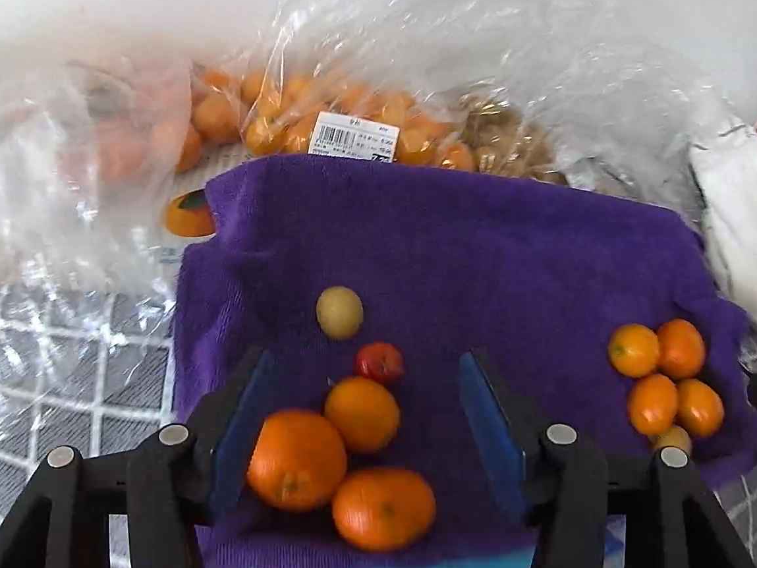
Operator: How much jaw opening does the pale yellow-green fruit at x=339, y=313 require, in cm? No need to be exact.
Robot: 2 centimeters.
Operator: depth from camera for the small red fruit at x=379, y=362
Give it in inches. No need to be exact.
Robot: 7 inches.
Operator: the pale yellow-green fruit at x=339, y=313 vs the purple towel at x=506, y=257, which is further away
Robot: The purple towel.
